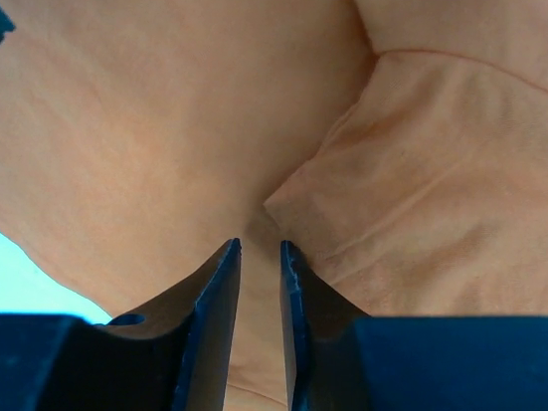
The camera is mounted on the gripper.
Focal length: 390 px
(1) Which is closer to where the photo was taken from, the spot at (324, 316) or the shirt located at (156, 111)? Answer in JSON.
Solution: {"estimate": "spot at (324, 316)"}
(2) How far back from the lens is the spot at (155, 200)? In millimeters, please. A rough figure will do. Answer in JSON.
Solution: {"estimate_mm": 168}
(3) How much distance separates the camera from the spot at (473, 188)? In millimeters, please. A rough figure will do. Answer in JSON.
Solution: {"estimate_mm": 123}
